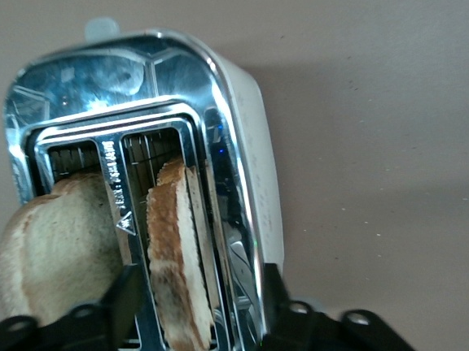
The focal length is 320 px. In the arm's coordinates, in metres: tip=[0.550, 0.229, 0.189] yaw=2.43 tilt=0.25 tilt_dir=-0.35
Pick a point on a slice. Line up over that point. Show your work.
Slice: pixel (177, 281)
Spot straight below the gripper: (200, 278)
Offset right in the image ≈ -0.004 m
Offset up in the image ≈ 0.011 m
Image right, in the arm's axes = (cos(yaw), sin(yaw)) = (cos(2.43), sin(2.43)) = (-0.757, 0.653)
Image up, in the arm's axes = (-sin(yaw), cos(yaw)) = (-0.653, -0.757)
Move = offset right × image right + offset up × image up = -0.004 × (-0.757, 0.653) + 0.011 × (-0.653, -0.757) = (-0.004, -0.011) m
New position = tip + move = (0.550, 0.229) + (-0.004, -0.011) = (0.546, 0.218) m
Distance to move = √((-0.004)² + (-0.011)²) = 0.012 m
Lined up before the move (within 0.02 m)? 0.012 < 0.02, so yes
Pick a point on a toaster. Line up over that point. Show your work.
Toaster: pixel (117, 105)
Spot straight below the gripper: (200, 278)
Offset right in the image ≈ -0.049 m
Offset up in the image ≈ 0.091 m
Image right, in the arm's axes = (cos(yaw), sin(yaw)) = (cos(2.43), sin(2.43)) = (-0.757, 0.653)
Image up, in the arm's axes = (-sin(yaw), cos(yaw)) = (-0.653, -0.757)
Move = offset right × image right + offset up × image up = -0.049 × (-0.757, 0.653) + 0.091 × (-0.653, -0.757) = (-0.022, -0.101) m
New position = tip + move = (0.550, 0.229) + (-0.022, -0.101) = (0.528, 0.128) m
Distance to move = √((-0.022)² + (-0.101)²) = 0.103 m
Lined up before the move (within 0.02 m)? 0.103 ≥ 0.02, so no
